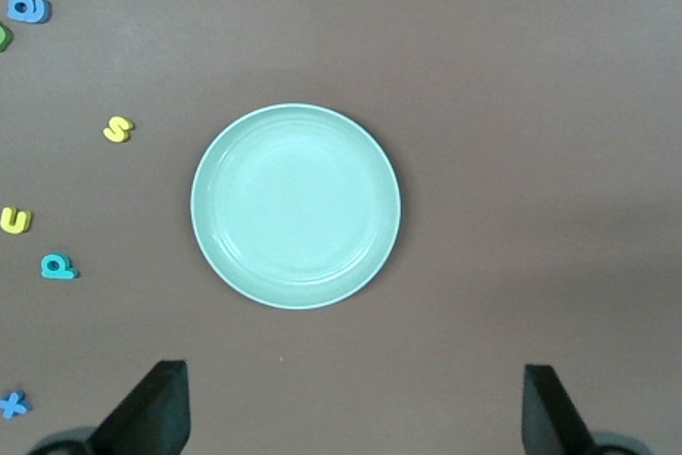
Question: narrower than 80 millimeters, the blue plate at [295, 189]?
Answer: No

